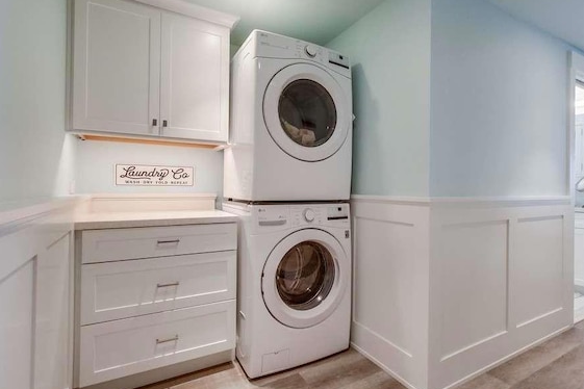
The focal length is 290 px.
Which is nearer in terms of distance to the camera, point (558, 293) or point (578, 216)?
point (558, 293)

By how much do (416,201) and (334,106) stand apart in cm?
81

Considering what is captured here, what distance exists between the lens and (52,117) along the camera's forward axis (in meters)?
1.40

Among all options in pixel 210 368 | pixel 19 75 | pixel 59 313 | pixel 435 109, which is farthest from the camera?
pixel 210 368

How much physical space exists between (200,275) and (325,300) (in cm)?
79

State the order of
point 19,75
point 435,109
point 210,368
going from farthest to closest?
1. point 210,368
2. point 435,109
3. point 19,75

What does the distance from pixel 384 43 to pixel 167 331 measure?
7.02ft

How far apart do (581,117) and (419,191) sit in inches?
134

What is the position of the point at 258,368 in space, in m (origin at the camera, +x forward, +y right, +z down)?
(1.68, -0.18, 0.99)

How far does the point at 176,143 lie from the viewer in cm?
214

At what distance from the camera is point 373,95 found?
1.92 m

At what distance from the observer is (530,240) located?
1.95 metres

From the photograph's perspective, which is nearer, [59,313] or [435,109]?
[59,313]

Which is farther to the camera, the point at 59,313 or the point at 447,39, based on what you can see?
the point at 447,39

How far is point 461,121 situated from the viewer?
1.63 m

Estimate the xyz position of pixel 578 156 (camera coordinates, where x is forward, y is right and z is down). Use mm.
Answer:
(3369, 3500, -463)

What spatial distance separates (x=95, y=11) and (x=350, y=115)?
5.28 feet

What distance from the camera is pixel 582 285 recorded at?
292 cm

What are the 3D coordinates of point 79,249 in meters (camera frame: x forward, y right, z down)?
(1.49, -1.03, 0.27)

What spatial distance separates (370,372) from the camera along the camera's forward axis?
174cm

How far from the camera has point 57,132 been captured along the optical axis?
1.52 metres

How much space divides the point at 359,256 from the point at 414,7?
1.56m

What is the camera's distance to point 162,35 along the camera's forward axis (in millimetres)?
1898
